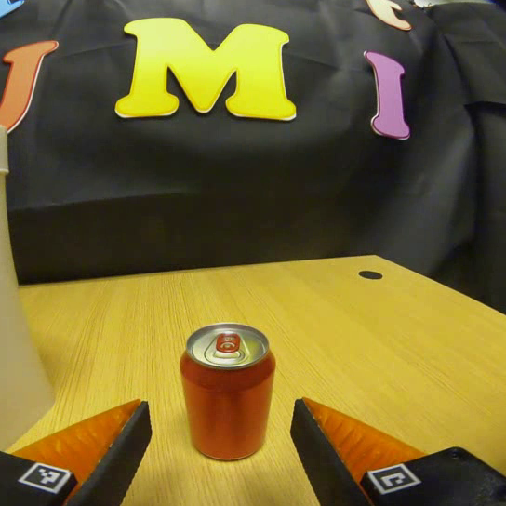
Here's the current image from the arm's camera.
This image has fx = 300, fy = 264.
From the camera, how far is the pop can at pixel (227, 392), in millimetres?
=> 160
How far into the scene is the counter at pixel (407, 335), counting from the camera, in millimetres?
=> 351
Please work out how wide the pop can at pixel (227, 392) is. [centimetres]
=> 5.4
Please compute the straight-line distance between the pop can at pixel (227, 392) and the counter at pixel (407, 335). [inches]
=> 12.2
